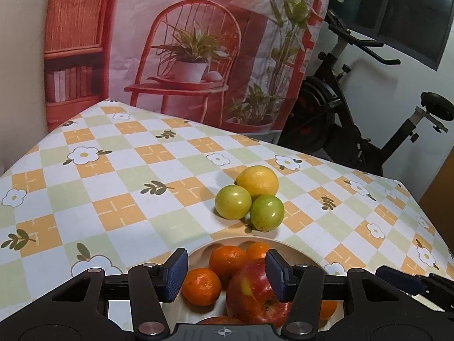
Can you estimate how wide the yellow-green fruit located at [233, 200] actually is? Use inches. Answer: 1.9 in
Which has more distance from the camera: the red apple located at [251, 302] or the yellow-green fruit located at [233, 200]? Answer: The yellow-green fruit
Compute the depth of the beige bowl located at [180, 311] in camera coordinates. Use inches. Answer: 8.4 in
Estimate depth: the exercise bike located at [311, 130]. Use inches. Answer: 55.2 in
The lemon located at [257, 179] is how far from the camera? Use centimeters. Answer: 34.7 cm
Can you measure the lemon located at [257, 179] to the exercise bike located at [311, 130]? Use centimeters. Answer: 121.0 cm
